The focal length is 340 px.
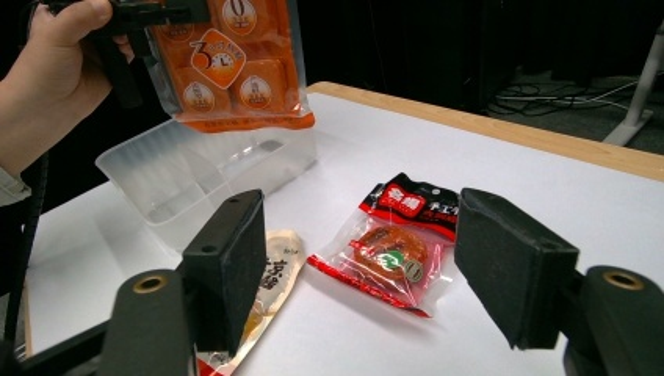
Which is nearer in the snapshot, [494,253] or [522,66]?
[494,253]

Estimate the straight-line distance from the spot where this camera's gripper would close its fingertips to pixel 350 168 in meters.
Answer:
0.32

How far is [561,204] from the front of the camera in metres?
0.32

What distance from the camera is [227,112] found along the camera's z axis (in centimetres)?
39.9

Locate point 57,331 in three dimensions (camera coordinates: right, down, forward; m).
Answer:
(-0.259, 0.136, 0.320)

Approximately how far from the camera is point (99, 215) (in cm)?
46.5

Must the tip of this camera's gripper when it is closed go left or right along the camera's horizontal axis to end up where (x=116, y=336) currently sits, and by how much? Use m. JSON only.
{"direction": "left", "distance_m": 0.042}

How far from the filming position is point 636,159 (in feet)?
1.18

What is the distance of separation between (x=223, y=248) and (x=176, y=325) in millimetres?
18

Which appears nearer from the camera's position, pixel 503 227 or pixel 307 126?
pixel 503 227

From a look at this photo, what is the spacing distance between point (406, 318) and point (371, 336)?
0.096 ft

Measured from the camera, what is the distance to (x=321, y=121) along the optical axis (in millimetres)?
552

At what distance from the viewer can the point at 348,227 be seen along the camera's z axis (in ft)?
1.09

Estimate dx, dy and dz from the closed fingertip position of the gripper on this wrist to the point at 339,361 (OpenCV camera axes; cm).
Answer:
(-0.3, 11.8, 13.1)

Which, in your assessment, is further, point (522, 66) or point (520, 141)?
point (522, 66)

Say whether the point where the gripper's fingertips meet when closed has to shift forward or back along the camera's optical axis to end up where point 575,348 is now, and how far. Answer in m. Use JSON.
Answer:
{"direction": "back", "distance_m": 0.049}

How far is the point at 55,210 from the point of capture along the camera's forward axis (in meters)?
0.50

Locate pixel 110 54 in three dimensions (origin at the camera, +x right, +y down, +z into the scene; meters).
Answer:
(-0.229, -0.139, 0.349)

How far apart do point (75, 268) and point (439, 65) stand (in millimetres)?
1600

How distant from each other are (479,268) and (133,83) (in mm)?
418

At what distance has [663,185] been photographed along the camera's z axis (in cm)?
31.0

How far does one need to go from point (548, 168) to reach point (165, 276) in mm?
394

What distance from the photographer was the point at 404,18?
5.045 feet

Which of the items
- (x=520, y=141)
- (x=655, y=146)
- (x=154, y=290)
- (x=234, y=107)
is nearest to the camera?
(x=154, y=290)

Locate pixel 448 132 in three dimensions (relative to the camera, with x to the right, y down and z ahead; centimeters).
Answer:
(15.5, -7.4, 45.0)

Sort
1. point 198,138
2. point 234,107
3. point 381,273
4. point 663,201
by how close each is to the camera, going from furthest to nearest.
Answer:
1. point 198,138
2. point 234,107
3. point 663,201
4. point 381,273

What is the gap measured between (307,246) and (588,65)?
2.06 meters
